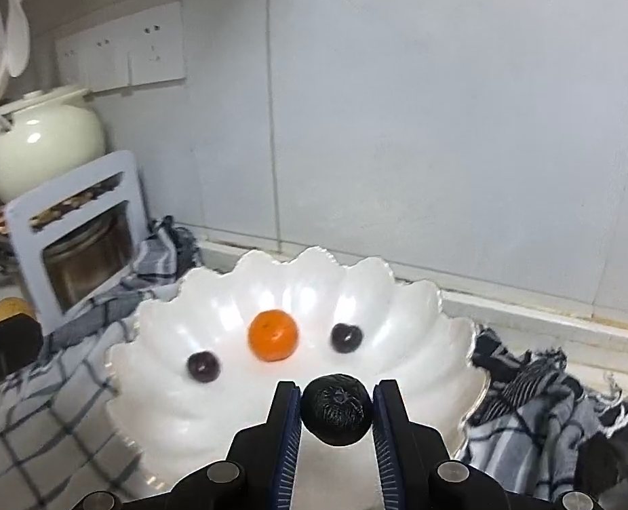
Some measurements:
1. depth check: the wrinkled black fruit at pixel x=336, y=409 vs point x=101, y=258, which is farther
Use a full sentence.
Depth comparison of the wrinkled black fruit at pixel x=336, y=409 and point x=101, y=258: the farther is point x=101, y=258.
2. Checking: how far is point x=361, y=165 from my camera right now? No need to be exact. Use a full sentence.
Relative to the camera, point x=361, y=165 sits at a depth of 0.38 meters.
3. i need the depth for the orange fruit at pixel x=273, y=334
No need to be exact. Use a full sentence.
The camera is separated from the orange fruit at pixel x=273, y=334 by 0.35 meters.
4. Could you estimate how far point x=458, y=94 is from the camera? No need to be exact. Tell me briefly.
In camera coordinates, point x=458, y=94 has a depth of 0.31 meters.
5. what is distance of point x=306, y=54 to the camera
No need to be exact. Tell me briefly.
Along the camera's viewing axis, point x=306, y=54 is 0.35 meters out.
